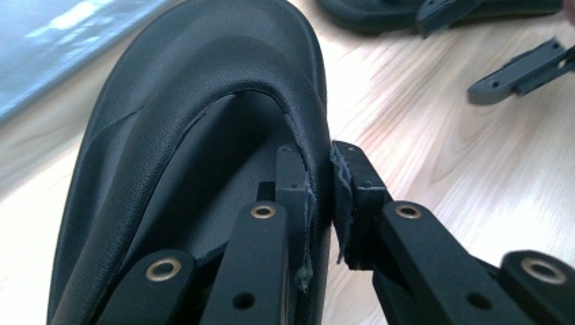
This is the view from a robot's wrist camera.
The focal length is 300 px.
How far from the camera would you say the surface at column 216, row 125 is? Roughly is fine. 0.15 m
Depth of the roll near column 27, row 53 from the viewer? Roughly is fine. I don't see the roll anywhere in the frame.
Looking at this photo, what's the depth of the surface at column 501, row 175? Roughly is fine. 0.22 m
